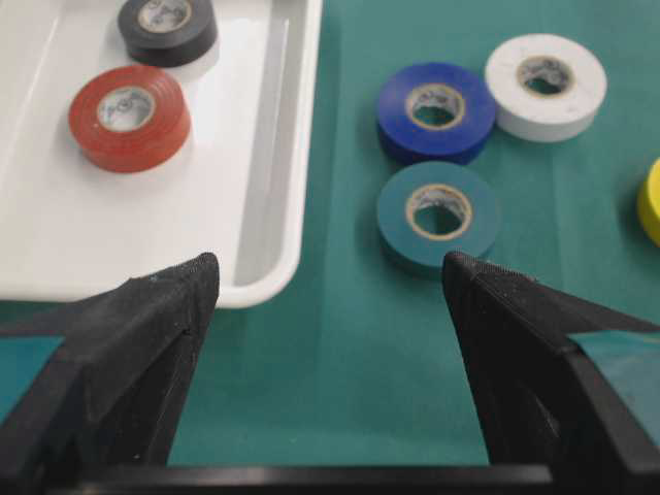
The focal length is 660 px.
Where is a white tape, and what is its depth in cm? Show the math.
Location: (547, 81)
Edge pixels: (489, 88), (605, 88)
Span in the image = 605 - 489 = 116 px
Physical span ≈ 7.3 cm
Depth = focal length × physical span / span in the image = 660 × 7.3 / 116 = 41.5 cm
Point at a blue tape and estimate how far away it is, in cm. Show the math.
Location: (410, 141)
Edge pixels: (377, 113), (495, 113)
Span in the image = 495 - 377 = 118 px
Physical span ≈ 7.3 cm
Depth = focal length × physical span / span in the image = 660 × 7.3 / 118 = 40.8 cm
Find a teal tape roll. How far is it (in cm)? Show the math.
Location: (448, 188)
Edge pixels: (384, 243), (488, 187)
Span in the image = √((488 - 384)² + (243 - 187)²) = 118 px
Physical span ≈ 7.1 cm
Depth = focal length × physical span / span in the image = 660 × 7.1 / 118 = 39.7 cm
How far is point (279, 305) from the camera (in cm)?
37.1
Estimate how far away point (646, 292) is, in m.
0.366
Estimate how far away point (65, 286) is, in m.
0.339
